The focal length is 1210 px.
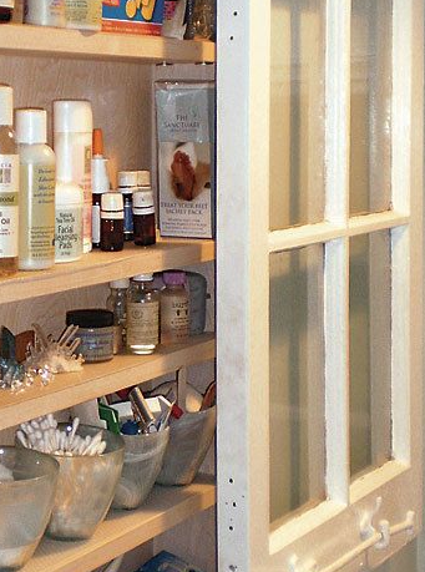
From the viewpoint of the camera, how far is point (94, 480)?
1.39 m

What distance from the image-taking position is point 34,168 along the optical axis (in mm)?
1277

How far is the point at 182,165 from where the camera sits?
1620mm

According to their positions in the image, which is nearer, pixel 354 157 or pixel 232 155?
pixel 232 155

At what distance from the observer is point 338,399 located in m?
1.67

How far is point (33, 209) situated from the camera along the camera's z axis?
4.18ft

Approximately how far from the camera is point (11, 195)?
123 cm

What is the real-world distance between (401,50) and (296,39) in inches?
12.8

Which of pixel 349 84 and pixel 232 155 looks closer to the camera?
pixel 232 155

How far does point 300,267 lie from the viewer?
1610 mm

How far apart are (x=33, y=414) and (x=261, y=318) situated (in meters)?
0.31

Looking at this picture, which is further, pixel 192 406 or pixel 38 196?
pixel 192 406

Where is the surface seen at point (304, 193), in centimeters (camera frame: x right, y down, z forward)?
(12, -12, 160)

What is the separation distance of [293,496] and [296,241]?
35 centimetres

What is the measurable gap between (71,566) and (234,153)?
500 mm

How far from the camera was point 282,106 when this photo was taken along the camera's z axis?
1.54 m

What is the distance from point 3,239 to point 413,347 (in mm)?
874

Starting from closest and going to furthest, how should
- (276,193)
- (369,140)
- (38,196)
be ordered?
(38,196) < (276,193) < (369,140)

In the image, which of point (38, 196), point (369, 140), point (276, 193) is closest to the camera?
point (38, 196)

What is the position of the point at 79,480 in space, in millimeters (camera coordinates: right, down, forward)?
(-153, 223, 1378)

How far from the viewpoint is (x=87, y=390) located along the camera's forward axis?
137 cm

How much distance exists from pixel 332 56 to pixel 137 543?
27.0 inches

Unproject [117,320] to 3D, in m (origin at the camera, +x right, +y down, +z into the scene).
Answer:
(-0.12, 0.05, 1.58)
